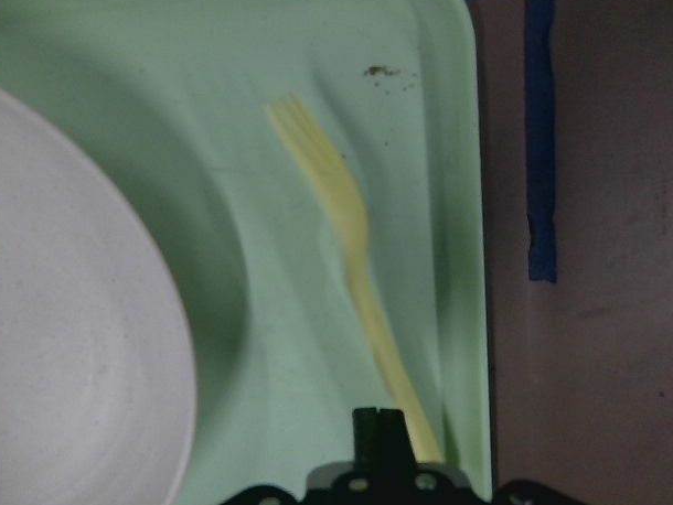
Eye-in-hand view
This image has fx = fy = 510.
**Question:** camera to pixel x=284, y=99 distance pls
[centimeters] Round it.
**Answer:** 17 centimeters

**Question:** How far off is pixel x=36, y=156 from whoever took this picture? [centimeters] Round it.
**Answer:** 16 centimeters

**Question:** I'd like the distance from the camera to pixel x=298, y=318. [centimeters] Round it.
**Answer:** 18 centimeters

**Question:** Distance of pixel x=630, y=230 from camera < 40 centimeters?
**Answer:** yes

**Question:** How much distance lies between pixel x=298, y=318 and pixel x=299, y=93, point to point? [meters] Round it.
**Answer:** 0.08 meters

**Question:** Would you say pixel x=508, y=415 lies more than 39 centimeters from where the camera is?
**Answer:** no

